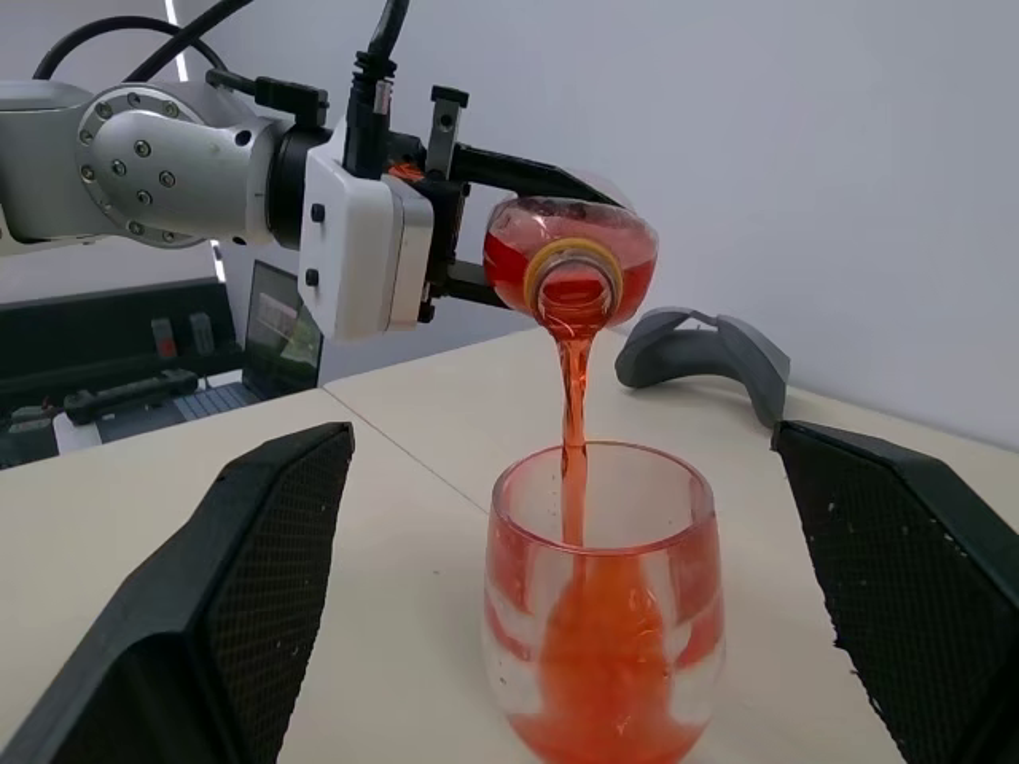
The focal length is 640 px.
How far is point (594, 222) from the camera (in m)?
0.21
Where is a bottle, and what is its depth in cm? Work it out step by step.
Location: (567, 261)
Edges: (484, 258), (648, 280)
Apparent size = sqrt((648 - 484)^2 + (280 - 258)^2) = 165 px
Real size ≈ 5.7 cm
Distance from the camera = focal length * real size / apparent size = 640 * 5.7 / 165 = 22.1 cm
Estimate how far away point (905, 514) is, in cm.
7.0
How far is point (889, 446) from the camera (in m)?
0.08
